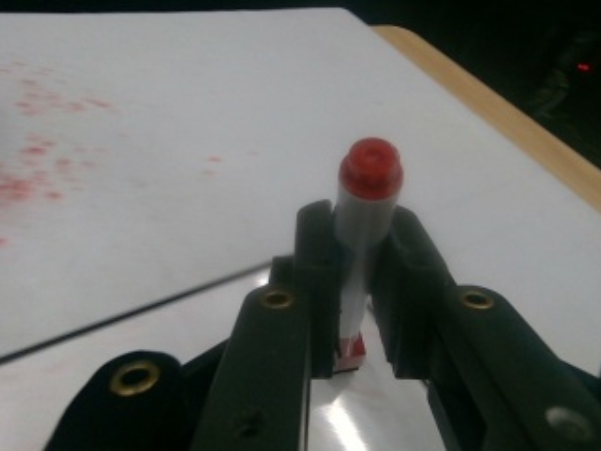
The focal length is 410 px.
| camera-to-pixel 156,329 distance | 161mm |
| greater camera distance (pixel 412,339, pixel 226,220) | Pixel 226,220 |
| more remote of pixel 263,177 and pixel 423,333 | Pixel 263,177 |
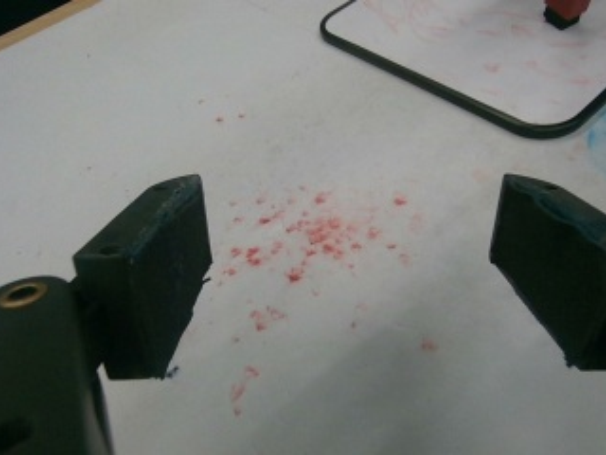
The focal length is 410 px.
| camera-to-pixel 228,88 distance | 234mm |
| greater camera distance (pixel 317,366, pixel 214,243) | Pixel 214,243 |
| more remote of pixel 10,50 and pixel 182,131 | Pixel 10,50 |
